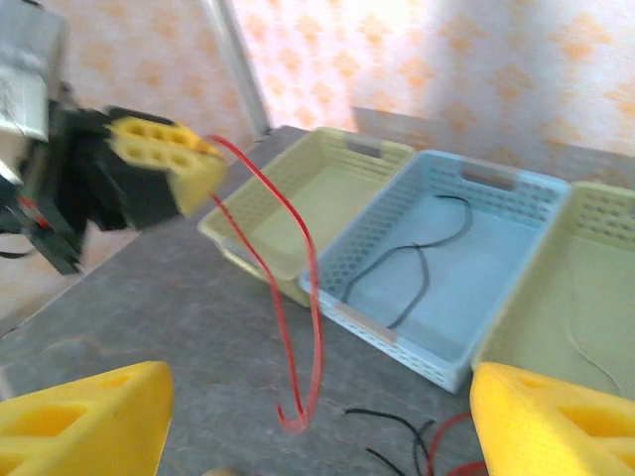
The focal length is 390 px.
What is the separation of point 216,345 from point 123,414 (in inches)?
18.95

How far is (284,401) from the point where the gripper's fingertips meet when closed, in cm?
39.2

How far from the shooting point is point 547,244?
436 millimetres

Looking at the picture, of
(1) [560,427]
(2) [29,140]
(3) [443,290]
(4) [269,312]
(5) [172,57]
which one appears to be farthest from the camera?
(5) [172,57]

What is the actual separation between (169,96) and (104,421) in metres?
0.823

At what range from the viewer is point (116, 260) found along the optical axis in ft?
2.325

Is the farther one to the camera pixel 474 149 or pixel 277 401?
pixel 474 149

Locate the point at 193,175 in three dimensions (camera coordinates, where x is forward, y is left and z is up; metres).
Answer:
(0.224, 0.074, 0.035)

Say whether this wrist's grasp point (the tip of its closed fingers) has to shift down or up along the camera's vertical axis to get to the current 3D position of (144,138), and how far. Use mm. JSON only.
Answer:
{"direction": "up", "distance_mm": 91}

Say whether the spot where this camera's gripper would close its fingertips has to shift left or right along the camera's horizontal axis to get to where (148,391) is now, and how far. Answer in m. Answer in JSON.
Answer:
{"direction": "left", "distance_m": 0.037}

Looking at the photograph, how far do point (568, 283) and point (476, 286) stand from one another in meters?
0.104

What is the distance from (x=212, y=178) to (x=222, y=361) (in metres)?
0.341

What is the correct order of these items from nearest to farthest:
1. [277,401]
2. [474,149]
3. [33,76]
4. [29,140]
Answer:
[33,76] → [29,140] → [277,401] → [474,149]

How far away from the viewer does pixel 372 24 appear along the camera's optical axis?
0.594m

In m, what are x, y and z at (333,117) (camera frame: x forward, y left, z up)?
(0.794, -0.025, 0.240)

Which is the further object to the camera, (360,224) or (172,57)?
(172,57)

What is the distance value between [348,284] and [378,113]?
0.341m

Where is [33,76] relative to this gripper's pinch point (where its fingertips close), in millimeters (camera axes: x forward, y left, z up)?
(65, 119, 100)

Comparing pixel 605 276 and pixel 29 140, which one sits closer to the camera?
pixel 29 140

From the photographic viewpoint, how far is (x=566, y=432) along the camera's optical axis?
0.200ft

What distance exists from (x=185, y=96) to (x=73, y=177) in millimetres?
667

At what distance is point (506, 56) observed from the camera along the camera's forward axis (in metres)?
0.497

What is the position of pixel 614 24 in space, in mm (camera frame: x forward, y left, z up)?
(406, -309, 222)

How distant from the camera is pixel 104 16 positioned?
650 millimetres

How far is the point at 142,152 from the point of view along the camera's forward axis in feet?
0.717

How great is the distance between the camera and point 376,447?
1.288 ft

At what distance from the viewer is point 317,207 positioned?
673 mm
